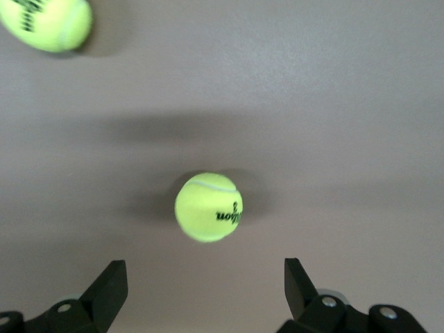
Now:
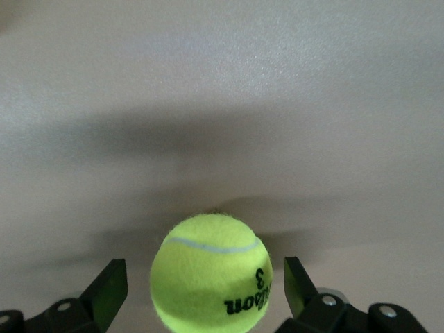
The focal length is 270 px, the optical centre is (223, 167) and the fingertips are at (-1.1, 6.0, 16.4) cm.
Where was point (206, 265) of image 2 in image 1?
[208, 195]
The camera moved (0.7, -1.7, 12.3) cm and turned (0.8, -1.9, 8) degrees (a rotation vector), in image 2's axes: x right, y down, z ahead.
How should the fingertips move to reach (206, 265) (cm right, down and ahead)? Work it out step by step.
Match in image 1: (208, 195)
Lens distortion: small
Without the rotation = (208, 195) rotated by (-0.8, 1.9, -8) degrees = (221, 200)
Disparity in y = 200 - 265 = -65 px
Pixels from centre = 200 - 167 = 33 px
Depth = (focal length * move down - pixels from centre * move ahead) / disparity = (270 * (-1.7) - 33 * 12.3) / (-65) = (-459 - 405.9) / (-65) = -864.9 / (-65) = 13.3 cm
Right of the camera = (x - centre x) * depth / focal length = (206 - 223) * 13.3 / 270 = -0.8 cm
Down from the camera = (y - centre y) * depth / focal length = (265 - 167) * 13.3 / 270 = 4.8 cm
Offset = (right, down, depth) - fingertips = (-0.8, 4.8, 13.3) - (-1.1, 6.0, 16.4) = (0.3, -1.2, -3.1) cm
If I closed now, would that point be between the fingertips? maybe
